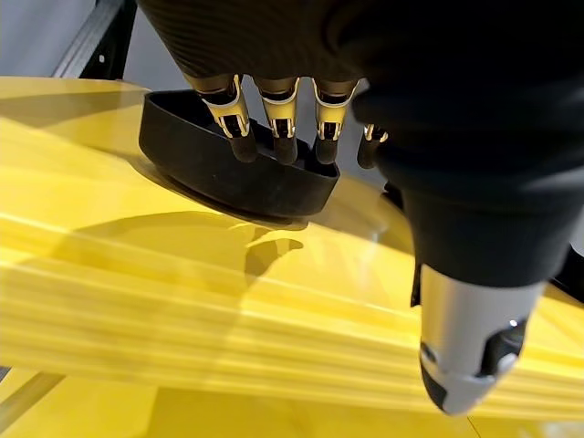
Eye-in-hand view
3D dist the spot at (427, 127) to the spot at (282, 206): 0.154 meters.
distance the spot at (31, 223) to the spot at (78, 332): 0.042 meters.
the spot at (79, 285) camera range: 0.092 meters.
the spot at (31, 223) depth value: 0.100 meters.
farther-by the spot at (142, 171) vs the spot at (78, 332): 0.091 meters.
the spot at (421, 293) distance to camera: 0.074 meters.
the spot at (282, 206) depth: 0.201 meters.
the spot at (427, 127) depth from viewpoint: 0.050 meters.
